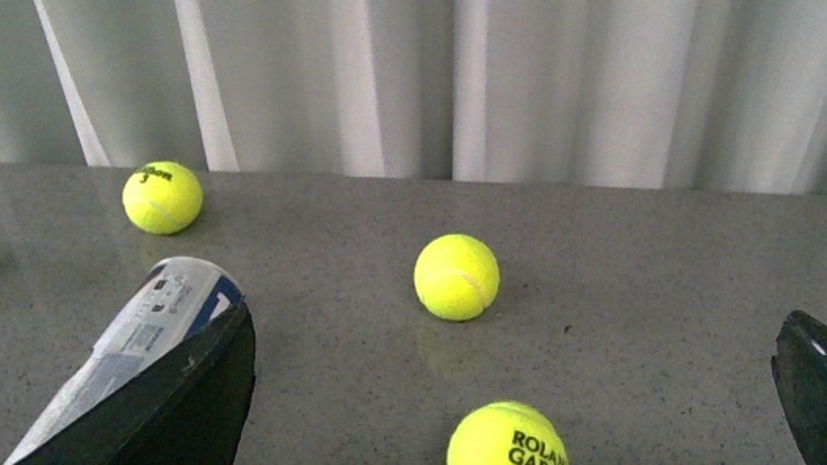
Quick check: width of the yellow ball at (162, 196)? Around 6.9 centimeters across.
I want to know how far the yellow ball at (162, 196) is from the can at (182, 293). 17.8 centimeters
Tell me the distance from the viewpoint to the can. 41.9 centimeters or so.
